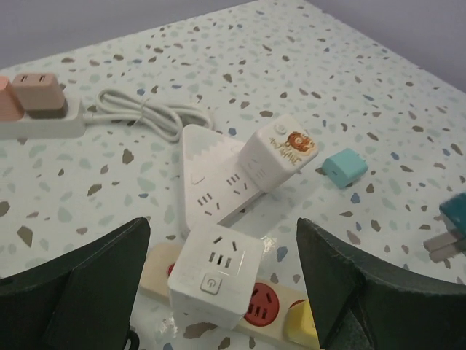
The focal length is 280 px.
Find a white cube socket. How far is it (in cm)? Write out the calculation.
Location: (214, 273)
Edges: (174, 266), (252, 287)
Size in the image = sqrt((252 - 174)**2 + (287 - 266)**2) = 81 px
True size ~ 5.8 cm
Distance from the camera = focal length * true size / size in the image = 280 * 5.8 / 81 = 20.0 cm
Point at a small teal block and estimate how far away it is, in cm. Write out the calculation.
Location: (345, 167)
Edges: (329, 177), (359, 156)
Size in the image = sqrt((359 - 329)**2 + (177 - 156)**2) = 37 px
True size ~ 4.9 cm
Distance from the camera = focal length * true size / size in the image = 280 * 4.9 / 37 = 37.1 cm
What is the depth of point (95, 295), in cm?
8.9
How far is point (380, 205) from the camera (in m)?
0.38
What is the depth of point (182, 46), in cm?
52.6
